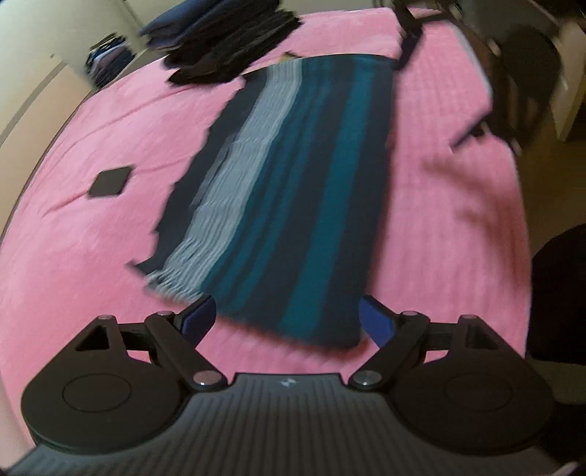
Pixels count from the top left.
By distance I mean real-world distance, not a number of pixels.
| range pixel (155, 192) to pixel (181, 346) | 403 mm |
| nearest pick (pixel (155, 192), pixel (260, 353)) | pixel (260, 353) |
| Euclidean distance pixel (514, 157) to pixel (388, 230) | 200 mm |
